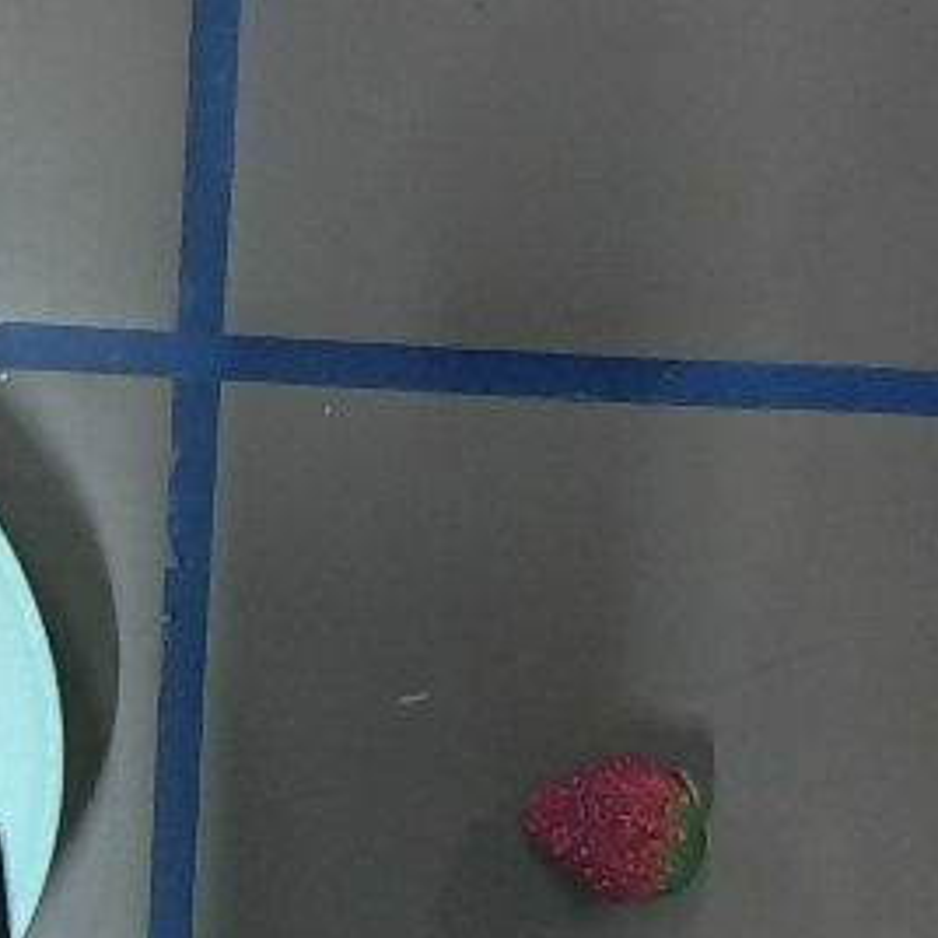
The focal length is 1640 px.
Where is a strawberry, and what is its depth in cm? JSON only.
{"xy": [617, 824], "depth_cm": 35.6}
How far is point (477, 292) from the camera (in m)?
0.340
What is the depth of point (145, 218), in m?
0.334
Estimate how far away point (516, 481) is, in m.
0.349
